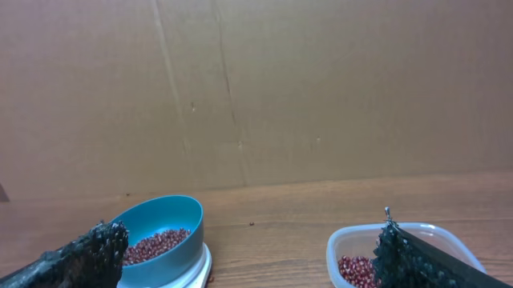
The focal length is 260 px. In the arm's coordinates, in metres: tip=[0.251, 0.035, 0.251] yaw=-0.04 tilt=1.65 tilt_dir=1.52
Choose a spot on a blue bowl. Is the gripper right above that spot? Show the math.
Blue bowl: pixel (168, 212)
Spot straight below the gripper: below the picture
Offset right in the picture ≈ -0.194 m
Offset up in the picture ≈ 0.327 m
Picture right, in the arm's axes = (cos(yaw), sin(yaw)) = (cos(-0.04), sin(-0.04)) = (0.999, -0.040)
Picture up, in the arm's axes = (-sin(yaw), cos(yaw)) = (0.040, 0.999)
Move = offset right * picture right + offset up * picture up = -0.194 * (0.999, -0.040) + 0.327 * (0.040, 0.999) = (-0.181, 0.334) m
Goal = tip + move = (0.251, 0.035) + (-0.181, 0.334) = (0.070, 0.369) m
Distance to move = sqrt((-0.181)^2 + 0.334^2) = 0.380 m
Lined up (within 0.02 m)? 0.380 >= 0.02, so no
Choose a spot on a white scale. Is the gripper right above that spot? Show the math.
White scale: pixel (198, 270)
Spot straight below the gripper: below the picture
Offset right in the picture ≈ -0.127 m
Offset up in the picture ≈ 0.225 m
Picture right, in the arm's axes = (cos(yaw), sin(yaw)) = (cos(-0.04), sin(-0.04)) = (0.999, -0.040)
Picture up, in the arm's axes = (-sin(yaw), cos(yaw)) = (0.040, 0.999)
Move = offset right * picture right + offset up * picture up = -0.127 * (0.999, -0.040) + 0.225 * (0.040, 0.999) = (-0.118, 0.230) m
Goal = tip + move = (0.251, 0.035) + (-0.118, 0.230) = (0.133, 0.265) m
Distance to move = sqrt((-0.118)^2 + 0.230^2) = 0.259 m
Lined up (within 0.02 m)? 0.259 >= 0.02, so no
